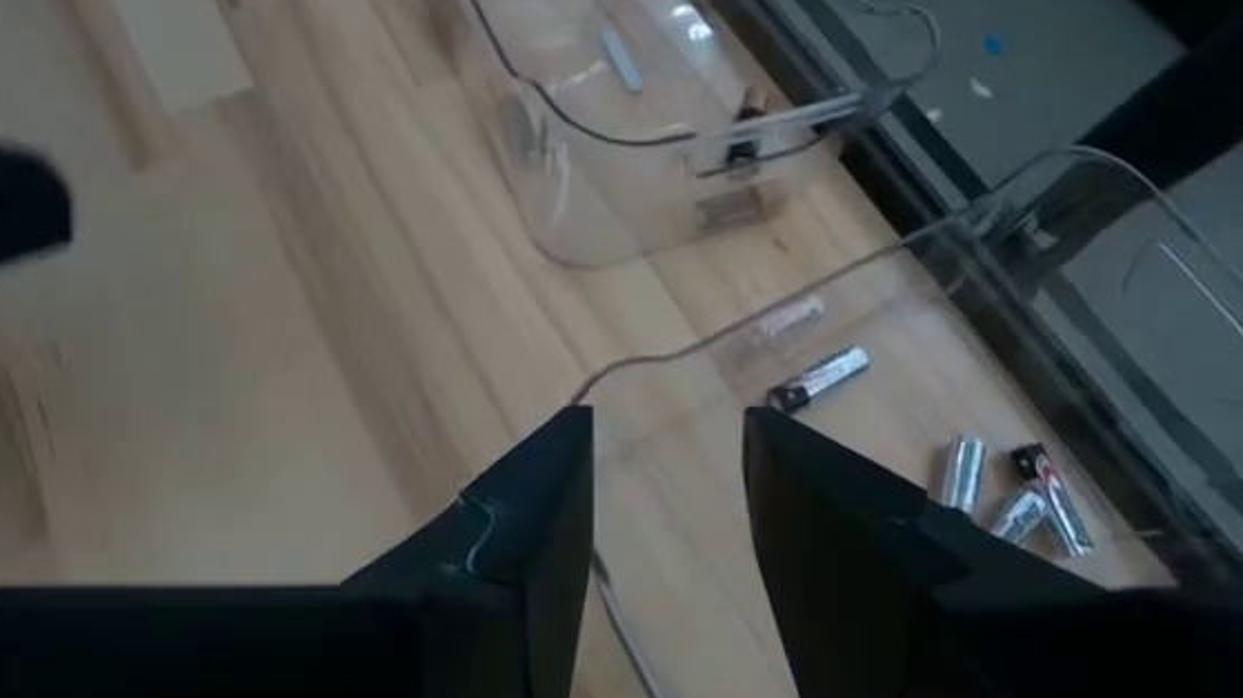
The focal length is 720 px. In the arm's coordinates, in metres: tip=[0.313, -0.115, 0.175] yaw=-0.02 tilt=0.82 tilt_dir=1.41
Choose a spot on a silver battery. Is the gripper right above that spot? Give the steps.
Silver battery: pixel (968, 452)
Where the gripper would land: (551, 573)
Offset right in the image: about 0.183 m
Offset up in the image: about 0.053 m
Image right, in the arm's axes = (cos(yaw), sin(yaw)) = (cos(-0.02), sin(-0.02)) = (1.000, -0.020)
Image up, in the arm's axes = (-sin(yaw), cos(yaw)) = (0.020, 1.000)
Move = offset right * image right + offset up * image up = 0.183 * (1.000, -0.020) + 0.053 * (0.020, 1.000) = (0.184, 0.049) m
New position = tip + move = (0.313, -0.115) + (0.184, 0.049) = (0.497, -0.066) m
Length of the move = sqrt(0.184^2 + 0.049^2) = 0.190 m
Lined up (within 0.02 m)? 0.190 >= 0.02, so no
